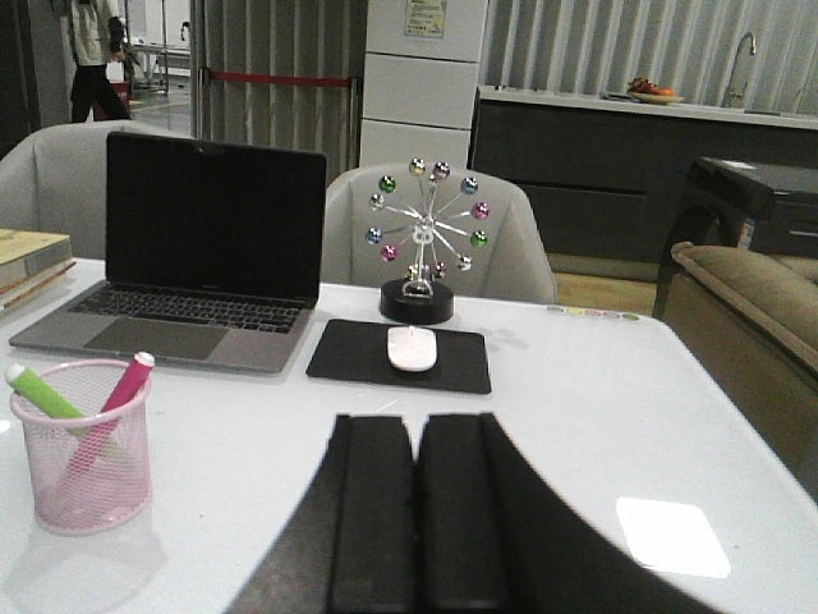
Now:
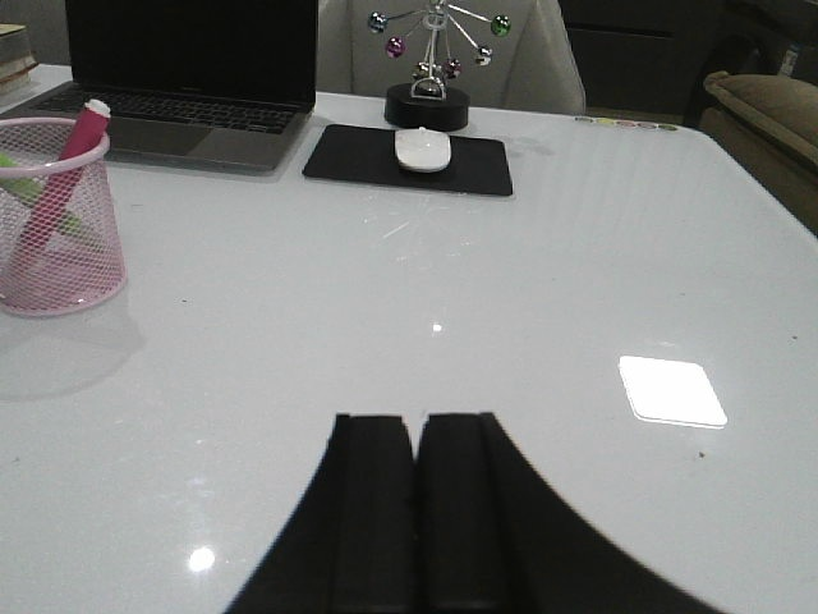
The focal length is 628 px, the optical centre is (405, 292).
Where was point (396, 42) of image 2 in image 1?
[390, 249]
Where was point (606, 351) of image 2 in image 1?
hidden
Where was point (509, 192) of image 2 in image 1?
[488, 390]
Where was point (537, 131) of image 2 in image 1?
[514, 322]
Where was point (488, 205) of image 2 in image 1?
[470, 402]
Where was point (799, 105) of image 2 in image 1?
[757, 278]
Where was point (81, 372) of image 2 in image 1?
[112, 593]
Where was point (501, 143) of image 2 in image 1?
[481, 337]
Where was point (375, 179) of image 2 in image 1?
[369, 378]
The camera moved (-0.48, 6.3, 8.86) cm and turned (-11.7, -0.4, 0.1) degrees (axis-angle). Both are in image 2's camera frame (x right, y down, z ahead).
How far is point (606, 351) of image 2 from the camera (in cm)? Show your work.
Match in image 1: hidden, so can't triangulate
Estimated depth ≈ 41.2 cm
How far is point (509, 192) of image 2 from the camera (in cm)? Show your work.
Match in image 1: (488, 390)
Lens distortion: small
Without the rotation = (488, 390) rotated by (11.7, 0.4, -0.1) degrees = (492, 261)
Parallax in y = 261 - 192 = 69 px
Pixels from centre = 261 - 292 = -31 px
Depth = (focal length * move down - pixels from centre * move ahead) / parallax = (628 * 6.3 - (-31) * 8.86) / 69 = (3956.4 - (-274.66)) / 69 = 4231.06 / 69 = 61.3 cm
